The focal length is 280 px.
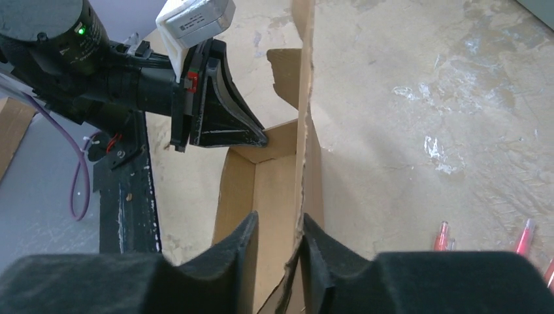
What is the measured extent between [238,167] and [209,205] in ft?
0.250

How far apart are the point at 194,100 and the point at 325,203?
0.172 metres

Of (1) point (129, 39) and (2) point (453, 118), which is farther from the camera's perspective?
(1) point (129, 39)

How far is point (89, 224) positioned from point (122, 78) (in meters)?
0.346

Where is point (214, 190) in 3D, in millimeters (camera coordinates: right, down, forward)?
(-93, 40, 391)

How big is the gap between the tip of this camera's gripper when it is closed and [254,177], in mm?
222

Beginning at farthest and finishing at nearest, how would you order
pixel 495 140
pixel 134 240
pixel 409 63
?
pixel 134 240 > pixel 409 63 > pixel 495 140

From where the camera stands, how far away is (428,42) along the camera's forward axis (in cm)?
33.7

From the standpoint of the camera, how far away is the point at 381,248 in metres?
0.270

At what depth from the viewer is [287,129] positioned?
32.0 cm

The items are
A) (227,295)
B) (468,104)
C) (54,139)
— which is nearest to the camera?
(227,295)

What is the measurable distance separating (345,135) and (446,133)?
105 mm

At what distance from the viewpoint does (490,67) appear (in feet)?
0.960

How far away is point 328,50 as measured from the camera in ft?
1.322

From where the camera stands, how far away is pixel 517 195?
0.239m

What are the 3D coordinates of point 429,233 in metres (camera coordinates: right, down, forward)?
(0.134, 0.066, 0.257)

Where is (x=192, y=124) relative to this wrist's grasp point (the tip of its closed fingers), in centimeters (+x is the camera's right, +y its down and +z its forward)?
(-8.5, -6.1, 12.6)

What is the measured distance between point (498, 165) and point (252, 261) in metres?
0.255

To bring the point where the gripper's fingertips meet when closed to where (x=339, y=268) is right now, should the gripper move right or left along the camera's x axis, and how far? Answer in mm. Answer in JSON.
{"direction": "right", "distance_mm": 17}

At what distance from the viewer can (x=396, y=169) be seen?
0.963ft

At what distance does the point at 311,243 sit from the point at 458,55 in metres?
0.321

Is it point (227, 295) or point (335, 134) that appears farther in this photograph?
point (335, 134)

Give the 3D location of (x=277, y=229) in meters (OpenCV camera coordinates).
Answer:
(-0.005, 0.079, 0.324)

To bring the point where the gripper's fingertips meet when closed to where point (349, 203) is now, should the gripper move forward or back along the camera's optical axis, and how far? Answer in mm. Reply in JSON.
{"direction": "forward", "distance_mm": 152}

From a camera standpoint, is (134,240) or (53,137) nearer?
(134,240)

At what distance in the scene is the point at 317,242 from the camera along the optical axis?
0.325ft

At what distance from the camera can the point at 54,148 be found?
25.47 inches
